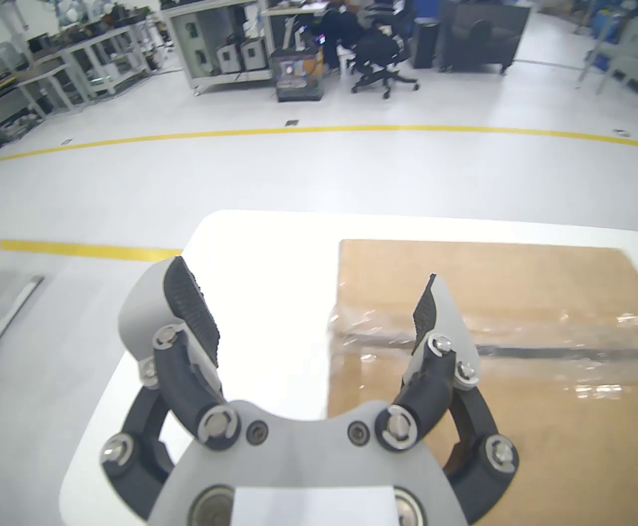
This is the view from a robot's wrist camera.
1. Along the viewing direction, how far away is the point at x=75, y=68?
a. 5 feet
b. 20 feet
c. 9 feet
c.
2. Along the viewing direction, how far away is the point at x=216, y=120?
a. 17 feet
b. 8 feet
b.
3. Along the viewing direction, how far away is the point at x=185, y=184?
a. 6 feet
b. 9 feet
a.
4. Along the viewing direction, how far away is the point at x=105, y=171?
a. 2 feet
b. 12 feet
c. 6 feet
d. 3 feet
c.
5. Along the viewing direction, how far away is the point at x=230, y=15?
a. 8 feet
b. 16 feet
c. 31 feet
a.
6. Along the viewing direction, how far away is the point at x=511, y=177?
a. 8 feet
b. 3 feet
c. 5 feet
c.
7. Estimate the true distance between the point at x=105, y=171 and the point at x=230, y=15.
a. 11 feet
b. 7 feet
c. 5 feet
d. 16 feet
b.
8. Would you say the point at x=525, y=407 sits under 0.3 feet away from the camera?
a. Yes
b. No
b.
